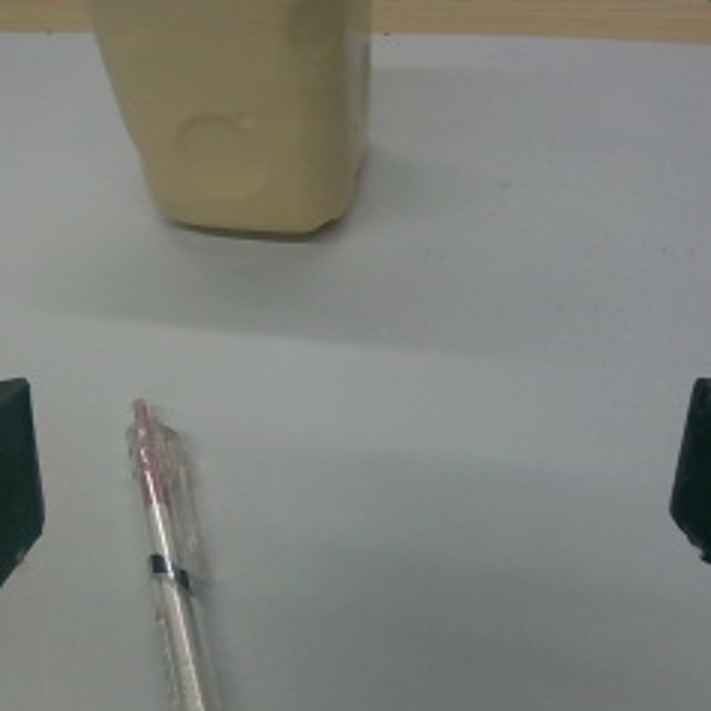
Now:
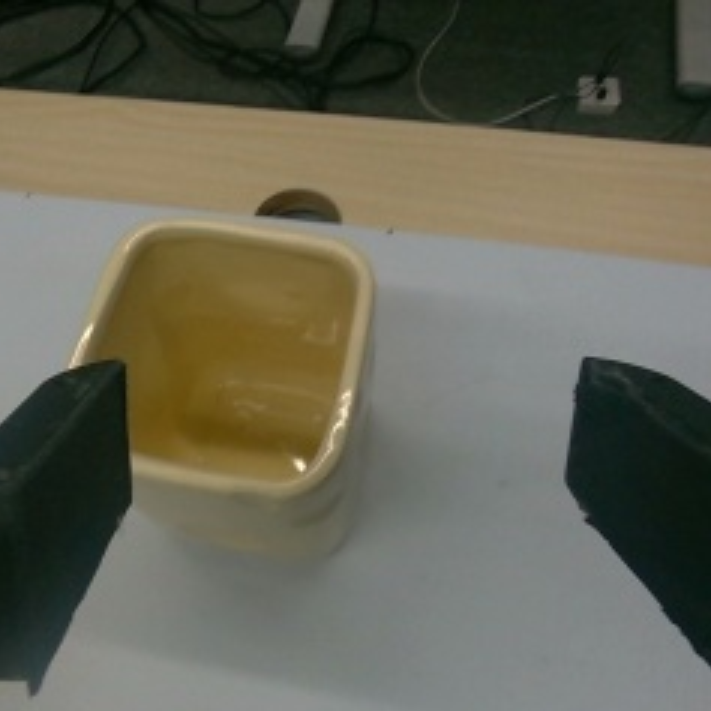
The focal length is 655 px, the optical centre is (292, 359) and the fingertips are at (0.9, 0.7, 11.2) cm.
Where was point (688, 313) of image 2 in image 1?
[671, 76]
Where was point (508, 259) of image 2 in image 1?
[499, 47]
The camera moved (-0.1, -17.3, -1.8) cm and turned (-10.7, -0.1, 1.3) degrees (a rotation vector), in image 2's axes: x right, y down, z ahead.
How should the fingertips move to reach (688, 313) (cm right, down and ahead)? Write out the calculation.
Match in image 1: (671, 76)
Lens distortion: small
With the camera's turn undone = (671, 76) rotated by (10.7, 0.1, -1.3) degrees = (706, -94)
Parallax in y = -94 − 313 = -407 px
Pixels from centre = -94 − 359 = -453 px
Depth = (focal length × move down − pixels from centre × move ahead) ÷ parallax = (655 × (-17.3) − (-453) × (-1.8)) ÷ (-407) = (-11331.5 − 815.4) ÷ (-407) = -12146.9 ÷ (-407) = 29.8 cm
Right of the camera = (x − centre x) × depth ÷ focal length = (688 − 292) × 29.8 ÷ 655 = 18.0 cm
Down from the camera = (y − centre y) × depth ÷ focal length = (313 − 359) × 29.8 ÷ 655 = -2.1 cm
From the fingertips = (right, down, depth) − fingertips = (18.0, -2.1, 29.8) − (0.9, 0.7, 11.2) = (17.1, -2.8, 18.6) cm
Would closing now pinch that exact spot? no
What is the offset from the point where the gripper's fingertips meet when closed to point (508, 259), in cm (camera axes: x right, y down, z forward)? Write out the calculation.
Match in image 1: (499, 47)
Lens distortion: small
With the camera's turn undone = (499, 47) rotated by (10.7, 0.1, -1.3) degrees = (516, -126)
Parallax in y = -126 − 259 = -385 px
Pixels from centre = -126 − 359 = -485 px
Depth = (focal length × move down − pixels from centre × move ahead) ÷ parallax = (655 × (-17.3) − (-485) × (-1.8)) ÷ (-385) = (-11331.5 − 873) ÷ (-385) = -12204.5 ÷ (-385) = 31.7 cm
Right of the camera = (x − centre x) × depth ÷ focal length = (508 − 292) × 31.7 ÷ 655 = 10.5 cm
Down from the camera = (y − centre y) × depth ÷ focal length = (259 − 359) × 31.7 ÷ 655 = -4.8 cm
From the fingertips = (right, down, depth) − fingertips = (10.5, -4.8, 31.7) − (0.9, 0.7, 11.2) = (9.6, -5.5, 20.5) cm
Would closing now pinch that exact spot? no
